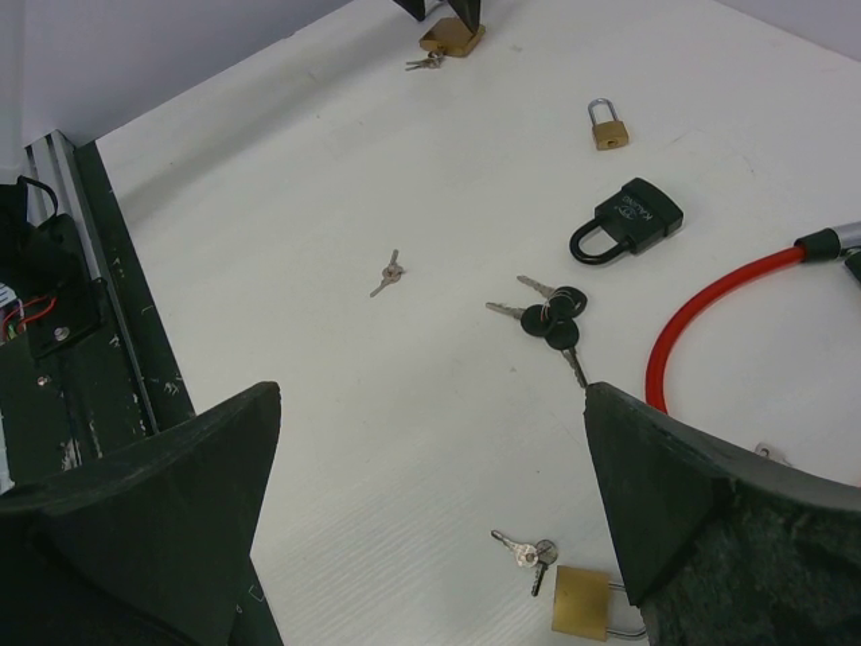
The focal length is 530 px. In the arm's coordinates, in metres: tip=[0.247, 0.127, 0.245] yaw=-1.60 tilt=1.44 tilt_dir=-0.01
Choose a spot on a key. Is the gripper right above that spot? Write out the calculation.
Key: pixel (548, 552)
Where the gripper would land: (506, 546)
Gap right in the image ~ 0.026 m
Gap up in the image ~ -0.004 m
Image right, in the arm's axes = (cos(yaw), sin(yaw)) = (cos(-1.60), sin(-1.60)) = (-0.029, -1.000)
Image up, in the arm's axes = (-sin(yaw), cos(yaw)) = (1.000, -0.029)
Move = gap right * image right + gap up * image up = 0.026 * (-0.029, -1.000) + (-0.004) * (1.000, -0.029) = (-0.005, -0.026) m
New position = tip + move = (0.247, 0.127) + (-0.005, -0.026) = (0.242, 0.101) m
Distance to move = sqrt((-0.005)**2 + (-0.026)**2) = 0.026 m
Lined up (within 0.02 m)? 0.026 >= 0.02, so no
